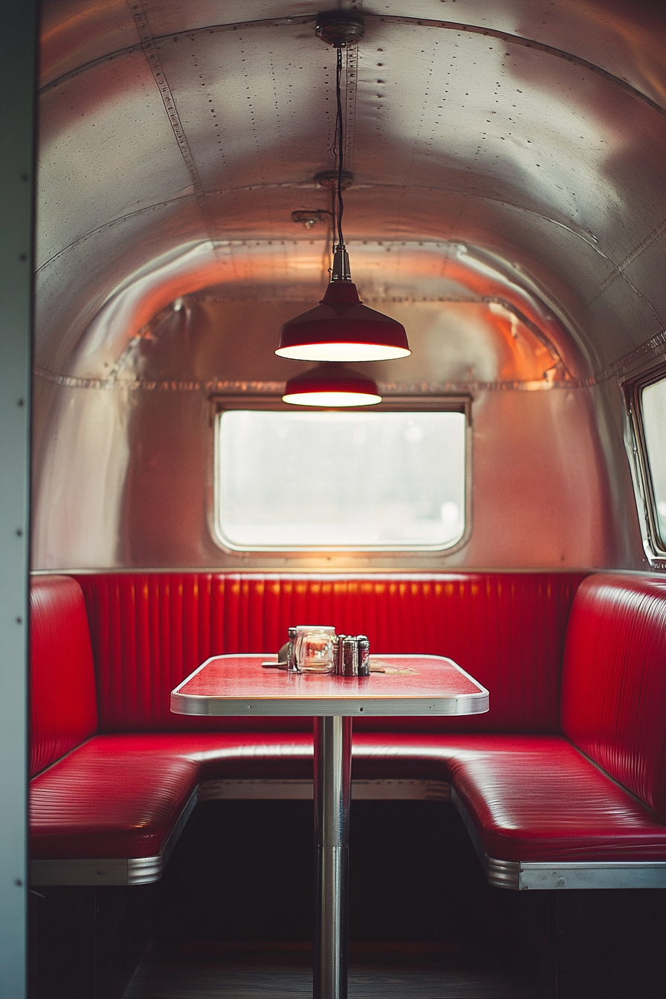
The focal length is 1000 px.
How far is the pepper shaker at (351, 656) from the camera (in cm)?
331.1
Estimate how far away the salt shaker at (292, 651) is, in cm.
342.6
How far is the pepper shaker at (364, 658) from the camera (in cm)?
331.6
